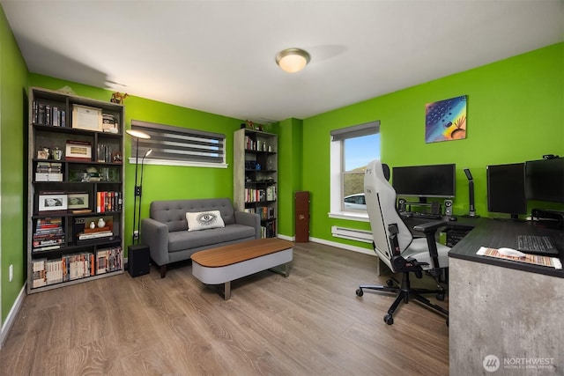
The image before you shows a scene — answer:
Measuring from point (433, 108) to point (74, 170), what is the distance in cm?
456

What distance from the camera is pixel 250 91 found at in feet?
10.5

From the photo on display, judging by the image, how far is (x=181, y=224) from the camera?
11.0 feet

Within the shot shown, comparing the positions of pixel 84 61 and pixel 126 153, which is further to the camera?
pixel 126 153

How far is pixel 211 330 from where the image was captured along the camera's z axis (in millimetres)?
1720

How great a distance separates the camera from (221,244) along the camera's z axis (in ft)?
10.5

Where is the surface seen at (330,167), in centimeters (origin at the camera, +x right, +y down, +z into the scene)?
(89, -37, 412)

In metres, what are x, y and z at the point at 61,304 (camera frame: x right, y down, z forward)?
(-2.04, 1.07, 2.09)

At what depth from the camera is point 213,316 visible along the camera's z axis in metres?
1.90

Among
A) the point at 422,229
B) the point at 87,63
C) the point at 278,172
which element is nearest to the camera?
the point at 422,229

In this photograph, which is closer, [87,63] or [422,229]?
[422,229]

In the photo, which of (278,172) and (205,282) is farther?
(278,172)

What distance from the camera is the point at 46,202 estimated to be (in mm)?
2412

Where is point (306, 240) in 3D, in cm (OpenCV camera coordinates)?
(47, 102, 436)

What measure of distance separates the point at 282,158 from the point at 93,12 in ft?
10.9

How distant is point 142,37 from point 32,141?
158 centimetres

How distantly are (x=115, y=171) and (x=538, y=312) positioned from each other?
3.96m

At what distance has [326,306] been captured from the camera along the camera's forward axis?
2.05m

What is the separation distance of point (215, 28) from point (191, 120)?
218cm

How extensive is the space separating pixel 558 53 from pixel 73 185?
17.5 feet

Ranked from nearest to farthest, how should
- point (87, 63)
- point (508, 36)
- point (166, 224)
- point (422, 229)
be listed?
1. point (422, 229)
2. point (508, 36)
3. point (87, 63)
4. point (166, 224)

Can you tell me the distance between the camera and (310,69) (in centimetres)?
259

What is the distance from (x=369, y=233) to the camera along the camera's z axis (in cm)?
351
